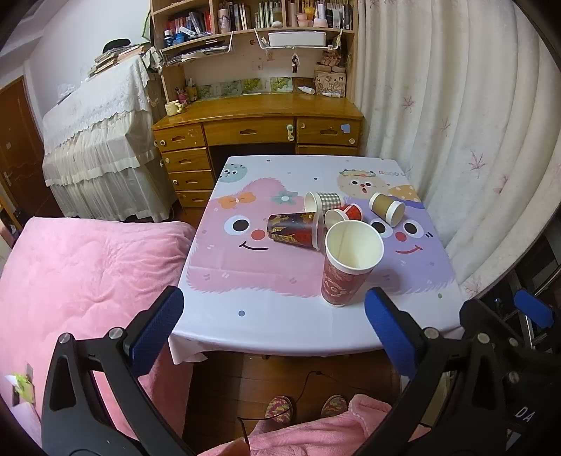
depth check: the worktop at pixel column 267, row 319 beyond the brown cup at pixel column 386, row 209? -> No
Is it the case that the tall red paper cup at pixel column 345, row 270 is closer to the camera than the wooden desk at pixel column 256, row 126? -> Yes
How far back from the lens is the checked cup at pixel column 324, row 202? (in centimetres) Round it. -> Roughly 56cm
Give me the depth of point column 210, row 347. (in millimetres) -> Roughly 407mm
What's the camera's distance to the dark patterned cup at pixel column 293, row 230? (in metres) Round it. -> Roughly 0.50m
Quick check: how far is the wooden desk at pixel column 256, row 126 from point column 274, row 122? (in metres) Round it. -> Roughly 0.11m
